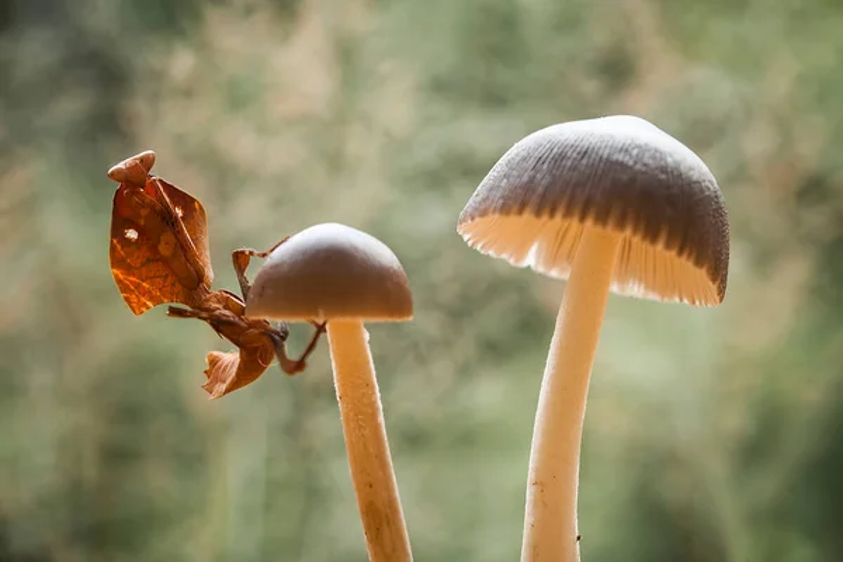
1. how long is the thing, the mushroom cap at pixel (606, 200)
Roughly is fine.
1 inch
2. what is distance of the mushroom cap at pixel (606, 200) to the camera
Roughly is fine.
5 inches
